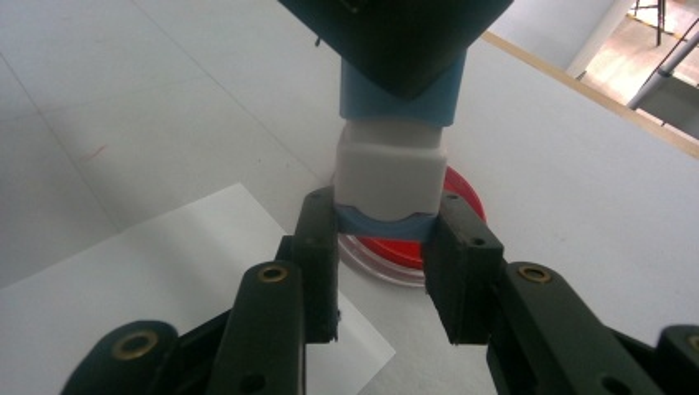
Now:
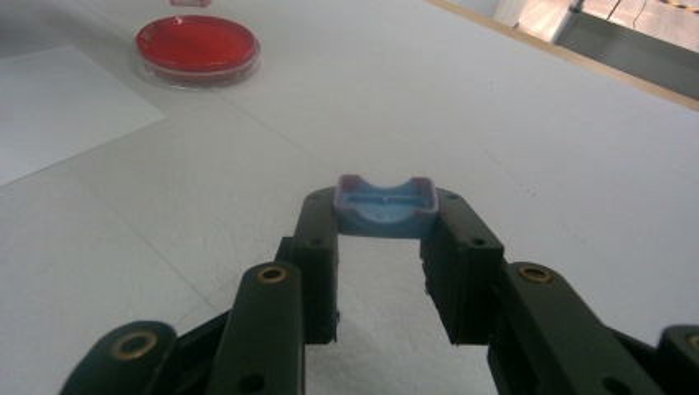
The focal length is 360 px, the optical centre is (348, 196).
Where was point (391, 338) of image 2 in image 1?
out of view
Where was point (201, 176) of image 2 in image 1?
out of view
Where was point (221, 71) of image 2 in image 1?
hidden
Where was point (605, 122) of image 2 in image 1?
out of view
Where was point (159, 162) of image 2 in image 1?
out of view
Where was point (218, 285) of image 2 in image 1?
out of view
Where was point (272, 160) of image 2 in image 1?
out of view
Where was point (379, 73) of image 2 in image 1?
[616, 247]
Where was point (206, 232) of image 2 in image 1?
out of view
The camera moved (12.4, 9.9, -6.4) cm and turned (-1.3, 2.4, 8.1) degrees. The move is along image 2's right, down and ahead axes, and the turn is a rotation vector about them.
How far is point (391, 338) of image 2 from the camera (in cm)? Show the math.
Same point in image 1: out of view, so can't triangulate
Estimated depth ≈ 13.7 cm
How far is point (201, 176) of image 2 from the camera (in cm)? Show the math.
Same point in image 1: out of view, so can't triangulate
Estimated depth ≈ 17.8 cm
